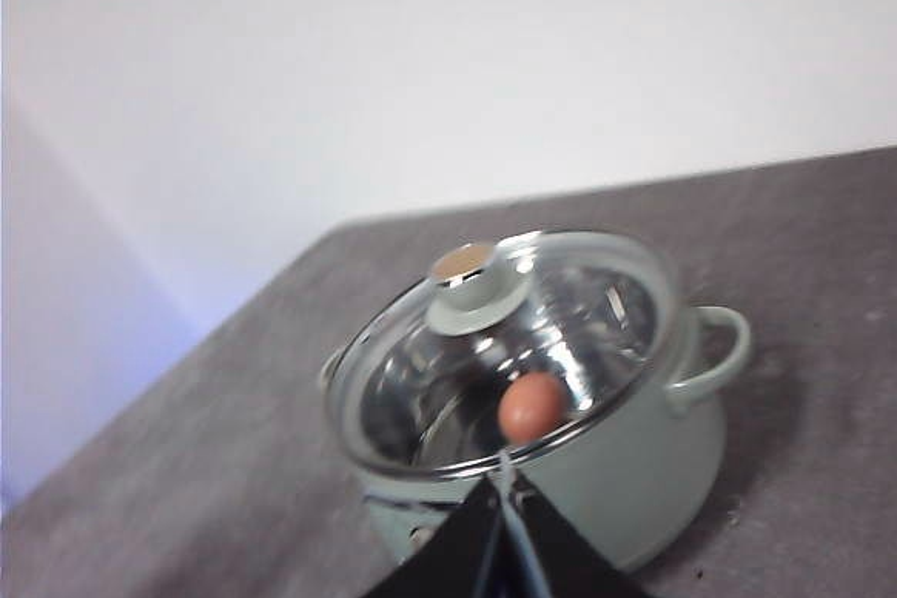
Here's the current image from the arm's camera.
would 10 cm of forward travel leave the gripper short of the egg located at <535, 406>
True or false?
True.

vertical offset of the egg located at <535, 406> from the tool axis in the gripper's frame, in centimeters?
12.5 down

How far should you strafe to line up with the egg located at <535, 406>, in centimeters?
2.1 right

